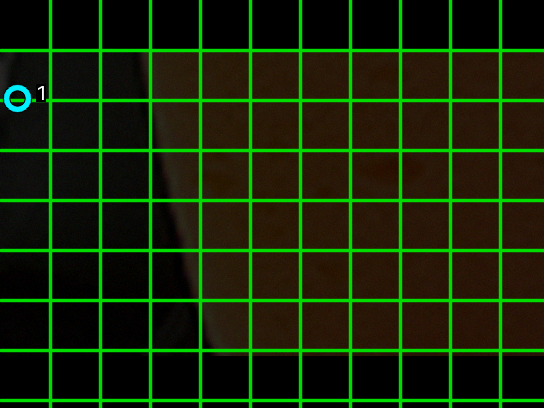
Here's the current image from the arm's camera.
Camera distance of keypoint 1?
36.8 centimetres
